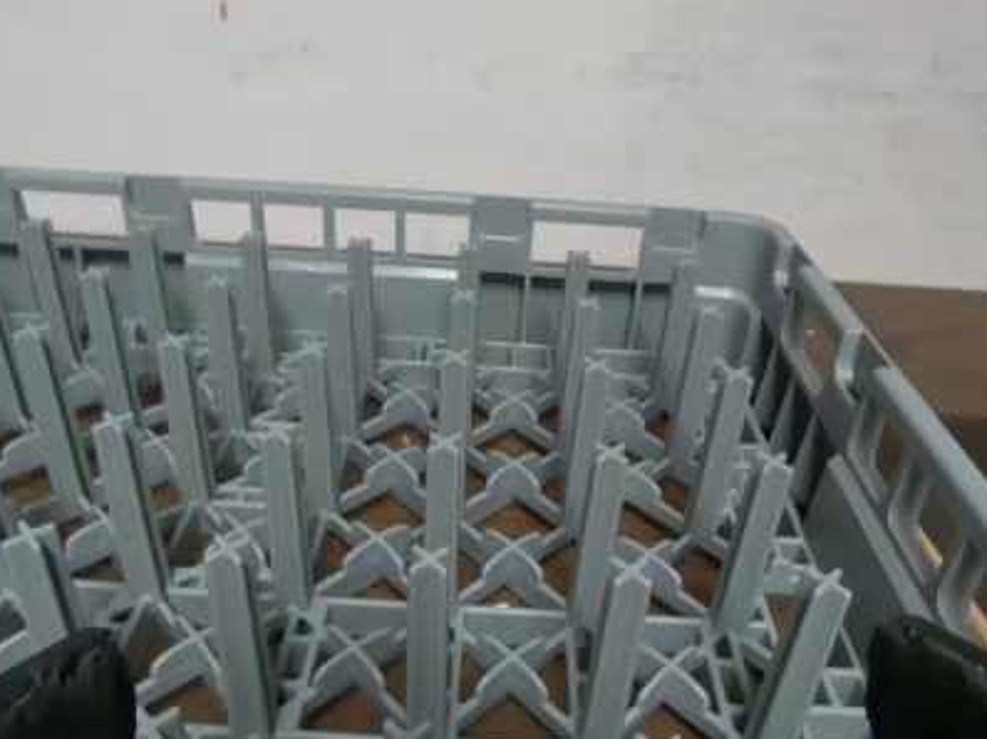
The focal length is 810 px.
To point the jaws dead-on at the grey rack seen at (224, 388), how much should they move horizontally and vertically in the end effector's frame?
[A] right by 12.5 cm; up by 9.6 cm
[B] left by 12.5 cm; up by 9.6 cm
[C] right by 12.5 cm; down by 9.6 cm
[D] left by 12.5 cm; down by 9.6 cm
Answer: [D] left by 12.5 cm; down by 9.6 cm
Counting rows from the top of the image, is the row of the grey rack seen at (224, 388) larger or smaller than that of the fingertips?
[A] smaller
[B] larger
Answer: [A] smaller
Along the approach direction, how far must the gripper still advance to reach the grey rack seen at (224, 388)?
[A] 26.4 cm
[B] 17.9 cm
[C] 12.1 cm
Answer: [A] 26.4 cm
